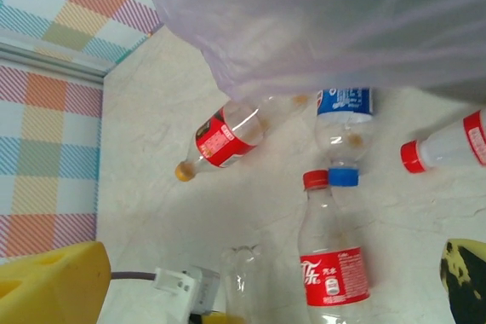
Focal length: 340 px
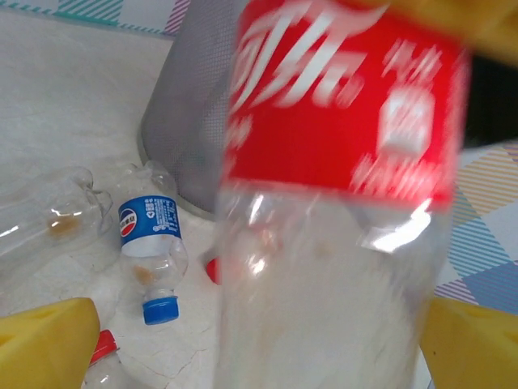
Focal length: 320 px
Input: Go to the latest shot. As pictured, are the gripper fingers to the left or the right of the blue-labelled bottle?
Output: right
